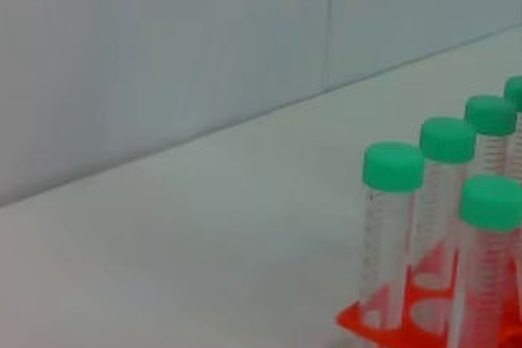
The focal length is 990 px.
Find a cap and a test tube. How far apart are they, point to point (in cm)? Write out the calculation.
Cap: pixel (493, 199), depth ≈ 30.5 cm
Test tube: pixel (391, 174), depth ≈ 32.5 cm
Difference in the image plane ≈ 3.1 cm
Depth difference = 32.5 − 30.5 = 2.0 cm
Total distance = √(difference in the image plane² + depth difference²) = √(3.1² + 2.0²) = 3.7 cm
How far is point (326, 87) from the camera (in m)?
0.723
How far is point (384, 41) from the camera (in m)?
0.767
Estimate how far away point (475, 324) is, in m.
0.325
